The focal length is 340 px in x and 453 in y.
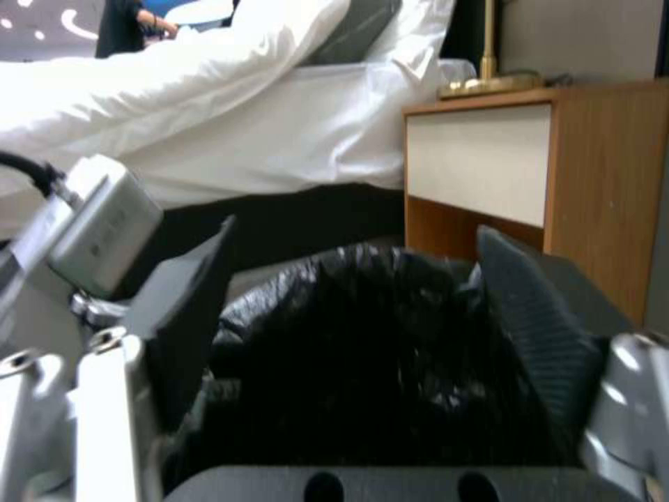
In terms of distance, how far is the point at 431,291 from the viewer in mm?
201

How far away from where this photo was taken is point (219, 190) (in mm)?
751

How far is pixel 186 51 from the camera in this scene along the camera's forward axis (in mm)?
669

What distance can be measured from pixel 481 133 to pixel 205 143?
1.794 feet

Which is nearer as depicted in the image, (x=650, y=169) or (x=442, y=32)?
(x=650, y=169)

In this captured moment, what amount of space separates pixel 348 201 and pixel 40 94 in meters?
0.635

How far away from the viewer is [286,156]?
0.791m

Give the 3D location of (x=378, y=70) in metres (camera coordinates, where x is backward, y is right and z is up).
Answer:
(-0.848, 0.110, 0.342)

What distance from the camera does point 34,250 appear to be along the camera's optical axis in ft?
0.423

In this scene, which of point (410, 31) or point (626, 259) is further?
point (410, 31)

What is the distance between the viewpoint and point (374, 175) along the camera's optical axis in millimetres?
861

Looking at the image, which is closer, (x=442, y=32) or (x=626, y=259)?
(x=626, y=259)

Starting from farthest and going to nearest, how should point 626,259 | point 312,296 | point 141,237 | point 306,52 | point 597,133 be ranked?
point 306,52, point 626,259, point 597,133, point 312,296, point 141,237

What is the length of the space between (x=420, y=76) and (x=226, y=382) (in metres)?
0.803

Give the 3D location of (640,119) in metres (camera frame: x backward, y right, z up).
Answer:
(-0.583, 0.533, 0.175)

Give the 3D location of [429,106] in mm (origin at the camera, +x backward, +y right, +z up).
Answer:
(-735, 206, 239)

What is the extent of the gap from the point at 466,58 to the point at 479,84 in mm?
354

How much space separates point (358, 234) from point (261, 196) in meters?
0.274

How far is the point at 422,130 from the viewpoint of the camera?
0.779 m

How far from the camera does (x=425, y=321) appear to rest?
0.204 m

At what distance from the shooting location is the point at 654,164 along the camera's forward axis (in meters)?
0.622

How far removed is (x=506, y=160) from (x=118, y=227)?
60.0cm

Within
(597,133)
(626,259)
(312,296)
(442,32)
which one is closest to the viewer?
(312,296)
